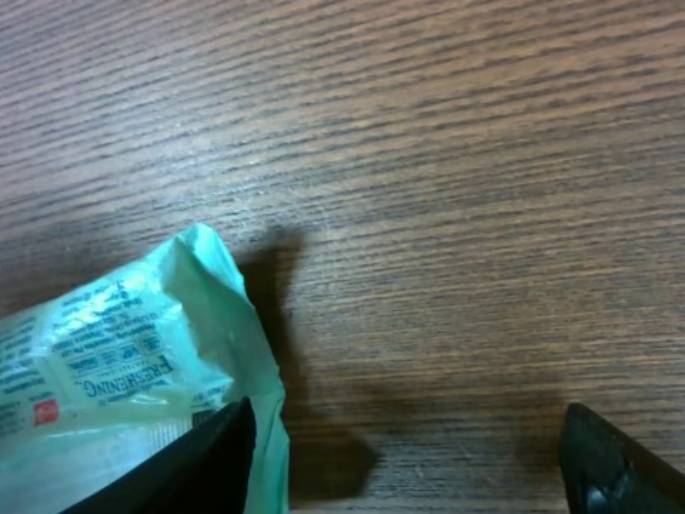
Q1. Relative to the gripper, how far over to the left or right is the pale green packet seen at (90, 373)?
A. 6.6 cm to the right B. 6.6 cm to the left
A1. B.

